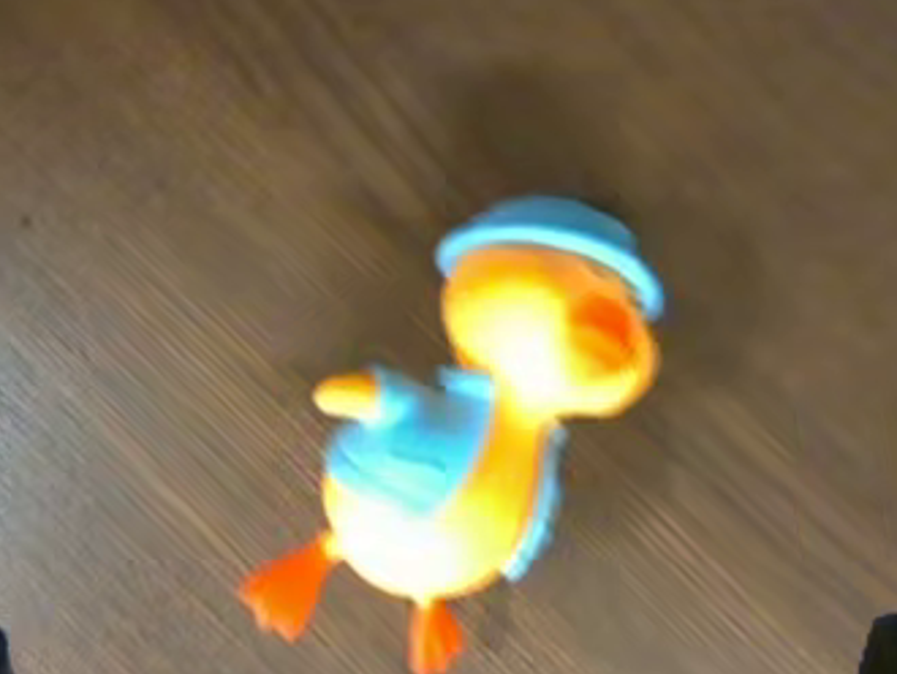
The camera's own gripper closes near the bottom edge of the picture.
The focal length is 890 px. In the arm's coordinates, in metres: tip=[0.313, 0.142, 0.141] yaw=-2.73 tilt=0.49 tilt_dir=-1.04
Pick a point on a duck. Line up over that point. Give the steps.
Duck: pixel (441, 452)
Where the gripper would land: (475, 519)
Offset right in the picture ~ -0.008 m
Offset up in the picture ~ 0.015 m
Picture right, in the arm's axes = (cos(yaw), sin(yaw)) = (cos(-2.73), sin(-2.73)) = (-0.916, -0.400)
Picture up, in the arm's axes = (-sin(yaw), cos(yaw)) = (0.400, -0.916)
Move = offset right * picture right + offset up * picture up = -0.008 * (-0.916, -0.400) + 0.015 * (0.400, -0.916) = (0.013, -0.011) m
Goal = tip + move = (0.313, 0.142) + (0.013, -0.011) = (0.326, 0.131) m
Length of the move = sqrt(0.013**2 + (-0.011)**2) = 0.017 m
Already lined up (within 0.02 m)? 0.017 < 0.02, so yes
